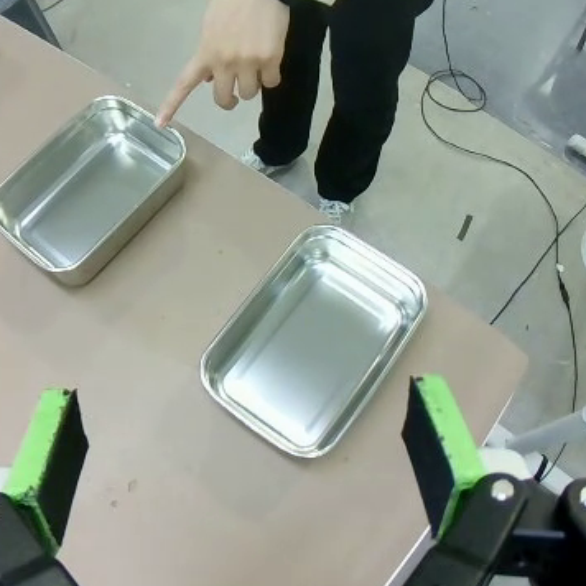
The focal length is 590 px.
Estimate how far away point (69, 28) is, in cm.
208.0
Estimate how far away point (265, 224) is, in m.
0.581
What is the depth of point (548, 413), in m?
1.301
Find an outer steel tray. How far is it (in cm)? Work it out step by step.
Pixel: (295, 366)
Edge pixels: (253, 292), (377, 385)
Apparent size = sqrt((377 - 253)**2 + (385 - 292)**2) = 155 px
Real size ~ 13.6 cm
Depth = focal length * real size / apparent size = 590 * 13.6 / 155 = 51.8 cm
